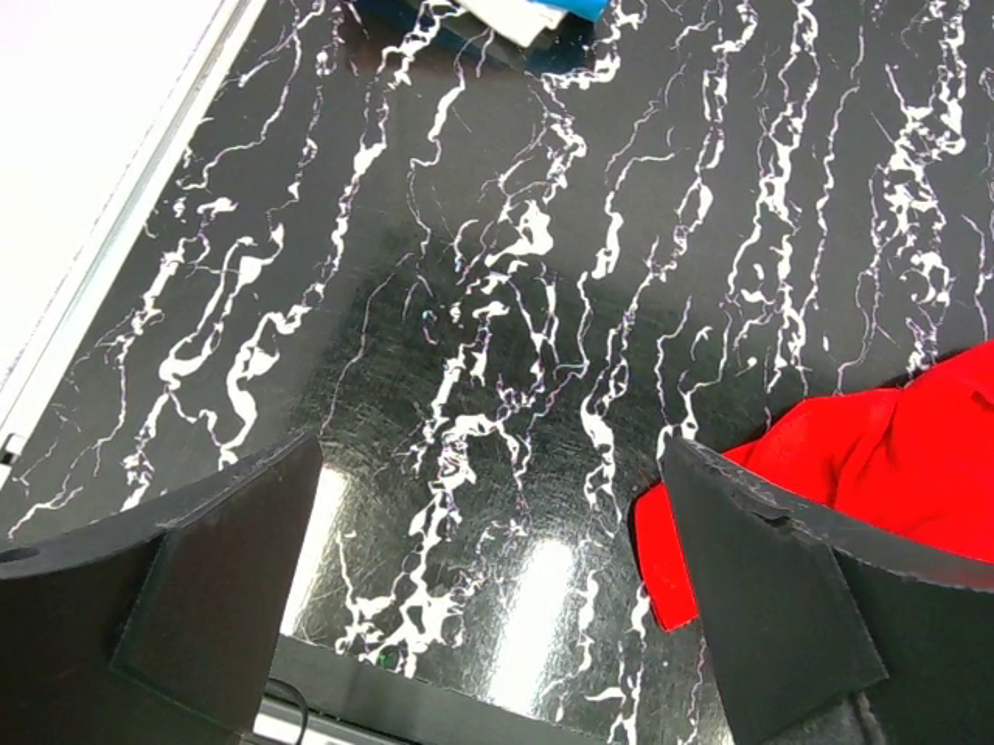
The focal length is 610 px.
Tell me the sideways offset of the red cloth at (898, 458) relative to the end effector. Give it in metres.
Approximately 0.260 metres right.
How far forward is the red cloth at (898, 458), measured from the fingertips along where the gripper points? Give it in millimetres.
The red cloth at (898, 458) is 132 millimetres ahead.
